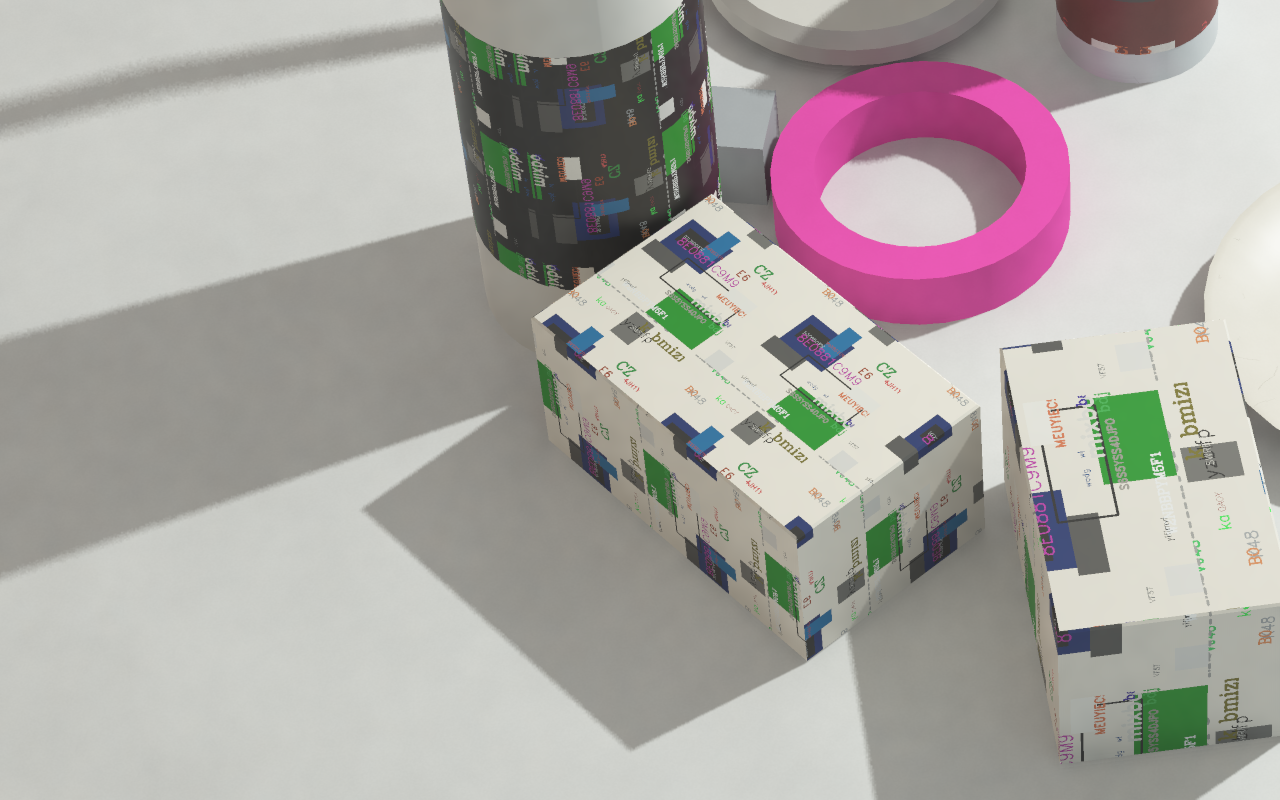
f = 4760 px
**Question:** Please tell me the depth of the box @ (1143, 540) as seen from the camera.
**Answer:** 1.5 m

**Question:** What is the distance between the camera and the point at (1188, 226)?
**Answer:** 1.7 m

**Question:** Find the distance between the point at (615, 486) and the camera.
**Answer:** 1.6 m

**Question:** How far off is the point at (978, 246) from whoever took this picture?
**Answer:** 1.7 m

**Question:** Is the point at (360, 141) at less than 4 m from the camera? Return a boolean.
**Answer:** true

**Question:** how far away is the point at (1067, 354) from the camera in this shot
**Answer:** 1.6 m

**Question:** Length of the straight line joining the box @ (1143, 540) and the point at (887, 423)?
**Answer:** 0.1 m

